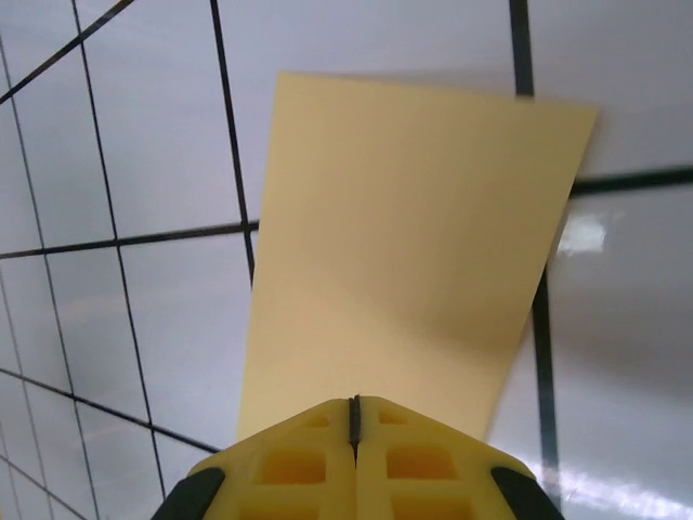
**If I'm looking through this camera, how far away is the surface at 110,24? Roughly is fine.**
0.19 m

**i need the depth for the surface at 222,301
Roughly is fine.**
0.17 m

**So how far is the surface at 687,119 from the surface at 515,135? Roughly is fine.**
0.03 m

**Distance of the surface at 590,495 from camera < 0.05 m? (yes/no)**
no

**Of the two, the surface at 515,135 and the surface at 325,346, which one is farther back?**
the surface at 325,346

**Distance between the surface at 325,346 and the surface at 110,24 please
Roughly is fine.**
0.17 m

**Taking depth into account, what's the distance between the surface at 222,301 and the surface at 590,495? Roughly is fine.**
0.14 m

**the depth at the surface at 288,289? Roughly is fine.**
0.15 m

